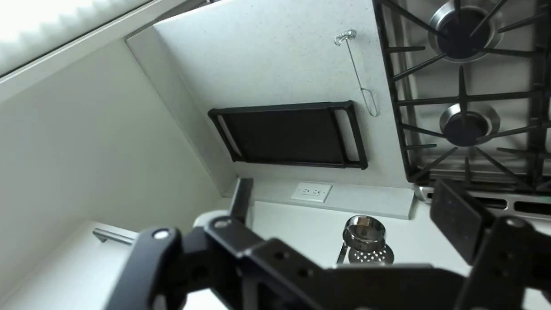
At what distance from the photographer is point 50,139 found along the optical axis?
2.616 feet

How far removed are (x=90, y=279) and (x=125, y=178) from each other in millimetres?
327

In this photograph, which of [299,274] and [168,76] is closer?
[299,274]

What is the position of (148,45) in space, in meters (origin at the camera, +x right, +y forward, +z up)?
(-0.372, 0.982, 0.322)

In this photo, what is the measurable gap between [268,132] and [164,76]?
1.189 ft

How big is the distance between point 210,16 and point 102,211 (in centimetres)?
59.8

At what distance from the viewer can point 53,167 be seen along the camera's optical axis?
0.81m

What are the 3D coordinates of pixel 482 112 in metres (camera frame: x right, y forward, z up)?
(0.451, 0.720, 0.093)

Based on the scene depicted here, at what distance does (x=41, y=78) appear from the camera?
0.71 meters

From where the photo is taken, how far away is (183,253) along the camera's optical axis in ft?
0.36

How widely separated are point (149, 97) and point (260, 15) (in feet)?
1.39

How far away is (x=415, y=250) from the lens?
828mm

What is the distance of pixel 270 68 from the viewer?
89.0 centimetres

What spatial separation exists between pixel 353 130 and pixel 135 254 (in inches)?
32.48

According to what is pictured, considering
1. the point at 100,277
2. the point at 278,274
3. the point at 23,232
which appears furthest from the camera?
the point at 23,232

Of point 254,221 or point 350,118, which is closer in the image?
point 350,118

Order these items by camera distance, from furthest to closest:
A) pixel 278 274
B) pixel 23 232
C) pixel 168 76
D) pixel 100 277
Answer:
pixel 168 76 > pixel 23 232 > pixel 100 277 > pixel 278 274

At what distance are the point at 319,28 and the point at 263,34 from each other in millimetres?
151

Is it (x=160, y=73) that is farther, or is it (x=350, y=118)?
(x=160, y=73)

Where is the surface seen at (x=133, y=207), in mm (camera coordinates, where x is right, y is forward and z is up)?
(-415, 975, -153)

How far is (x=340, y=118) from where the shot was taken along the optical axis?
2.905 ft

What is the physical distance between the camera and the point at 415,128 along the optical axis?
79.8 cm

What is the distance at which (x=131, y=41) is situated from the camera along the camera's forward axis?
3.092 ft
